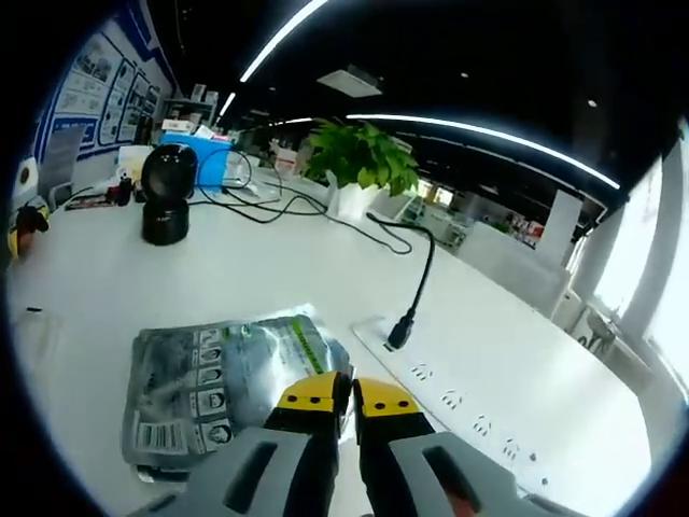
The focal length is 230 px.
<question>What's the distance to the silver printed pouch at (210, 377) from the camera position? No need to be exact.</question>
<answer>11 cm</answer>
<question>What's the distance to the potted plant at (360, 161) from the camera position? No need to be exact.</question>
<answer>58 cm</answer>
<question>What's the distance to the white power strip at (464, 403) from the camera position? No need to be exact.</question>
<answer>17 cm</answer>
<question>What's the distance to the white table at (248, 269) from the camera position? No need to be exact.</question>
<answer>26 cm</answer>
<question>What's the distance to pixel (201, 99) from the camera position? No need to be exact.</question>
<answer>321 cm</answer>
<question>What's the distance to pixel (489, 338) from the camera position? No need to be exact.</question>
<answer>30 cm</answer>
